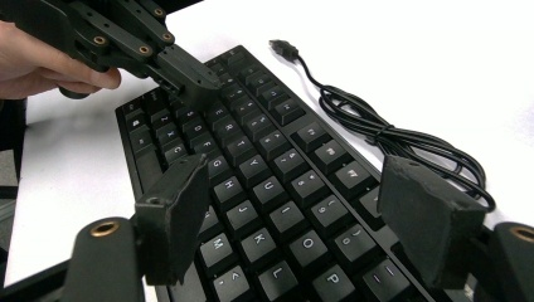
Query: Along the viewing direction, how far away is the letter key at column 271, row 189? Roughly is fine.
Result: about 15 cm
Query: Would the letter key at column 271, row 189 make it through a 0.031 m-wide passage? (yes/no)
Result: yes
